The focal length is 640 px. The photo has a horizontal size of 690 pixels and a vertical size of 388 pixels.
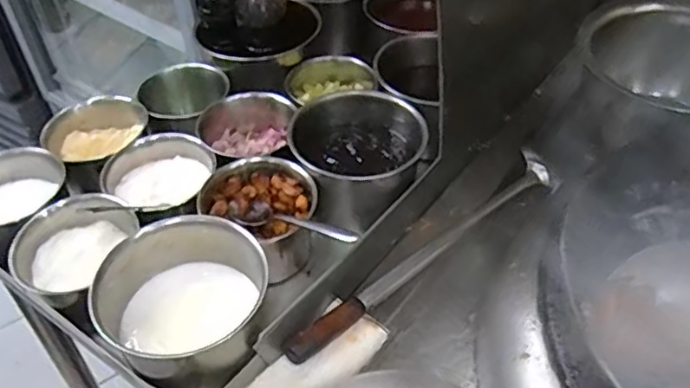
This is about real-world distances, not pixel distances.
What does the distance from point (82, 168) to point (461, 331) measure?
46.9 cm

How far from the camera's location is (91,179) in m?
0.75

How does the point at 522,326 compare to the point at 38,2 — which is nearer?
the point at 522,326

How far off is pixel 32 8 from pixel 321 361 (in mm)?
1235

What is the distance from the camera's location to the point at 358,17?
39.52 inches

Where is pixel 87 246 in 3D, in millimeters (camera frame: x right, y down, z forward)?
(-275, 56, 685)

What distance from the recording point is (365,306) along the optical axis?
0.65 meters

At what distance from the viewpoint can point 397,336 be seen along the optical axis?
27.71 inches

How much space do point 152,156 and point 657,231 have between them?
55.5 centimetres

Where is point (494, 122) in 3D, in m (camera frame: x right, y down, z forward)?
(0.205, -0.098, 0.879)

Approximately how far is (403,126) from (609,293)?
324mm

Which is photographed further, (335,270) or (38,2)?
(38,2)

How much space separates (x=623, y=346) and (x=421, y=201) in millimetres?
330

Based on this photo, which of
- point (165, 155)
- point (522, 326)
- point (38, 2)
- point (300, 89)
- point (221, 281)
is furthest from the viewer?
point (38, 2)

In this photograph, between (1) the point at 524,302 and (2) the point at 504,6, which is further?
(2) the point at 504,6

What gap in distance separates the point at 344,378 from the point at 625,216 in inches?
12.89

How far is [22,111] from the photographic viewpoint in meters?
1.47

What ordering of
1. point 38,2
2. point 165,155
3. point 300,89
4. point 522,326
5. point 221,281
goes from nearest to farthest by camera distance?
point 522,326 < point 221,281 < point 165,155 < point 300,89 < point 38,2

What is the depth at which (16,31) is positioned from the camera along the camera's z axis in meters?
1.51

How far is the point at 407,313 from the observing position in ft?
2.36

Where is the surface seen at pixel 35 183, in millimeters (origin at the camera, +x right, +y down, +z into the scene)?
(-370, -13, 764)

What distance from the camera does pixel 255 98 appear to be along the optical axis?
2.581ft

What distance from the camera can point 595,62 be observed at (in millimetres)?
917
